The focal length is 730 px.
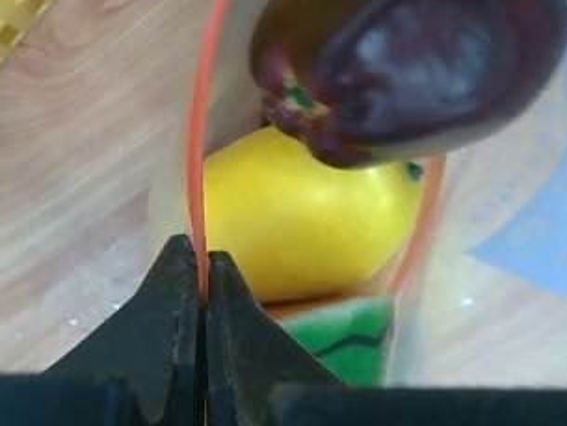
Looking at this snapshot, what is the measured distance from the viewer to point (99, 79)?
347 mm

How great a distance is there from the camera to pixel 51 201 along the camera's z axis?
351mm

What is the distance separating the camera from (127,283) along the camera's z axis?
1.176 ft

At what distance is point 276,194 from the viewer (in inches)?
10.02

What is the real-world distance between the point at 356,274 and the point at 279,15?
11.0 cm

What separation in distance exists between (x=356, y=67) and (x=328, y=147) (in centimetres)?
2.6

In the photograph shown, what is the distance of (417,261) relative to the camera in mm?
369

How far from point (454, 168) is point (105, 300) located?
184 millimetres

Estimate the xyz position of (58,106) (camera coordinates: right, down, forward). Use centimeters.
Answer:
(-11.1, -5.2, 34.7)

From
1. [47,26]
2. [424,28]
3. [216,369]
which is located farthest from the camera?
[47,26]

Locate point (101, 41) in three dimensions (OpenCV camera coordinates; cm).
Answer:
(-8.9, -8.4, 34.6)

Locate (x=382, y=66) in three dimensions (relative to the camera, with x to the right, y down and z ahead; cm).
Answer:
(2.4, -3.7, 18.2)

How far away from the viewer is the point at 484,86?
0.188m

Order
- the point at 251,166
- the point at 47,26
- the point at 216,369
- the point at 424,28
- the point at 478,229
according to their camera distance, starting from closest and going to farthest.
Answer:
1. the point at 216,369
2. the point at 424,28
3. the point at 251,166
4. the point at 47,26
5. the point at 478,229

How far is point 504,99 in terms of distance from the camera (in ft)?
0.639

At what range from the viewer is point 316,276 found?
26.8 centimetres

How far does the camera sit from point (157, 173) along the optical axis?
1.159 feet

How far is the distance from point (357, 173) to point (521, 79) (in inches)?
2.78

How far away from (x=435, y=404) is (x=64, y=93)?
338mm

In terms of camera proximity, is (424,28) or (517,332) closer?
(424,28)

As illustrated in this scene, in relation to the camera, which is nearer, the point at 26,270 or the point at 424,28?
the point at 424,28

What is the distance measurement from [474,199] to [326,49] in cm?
20.5

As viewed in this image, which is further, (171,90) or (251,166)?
(171,90)
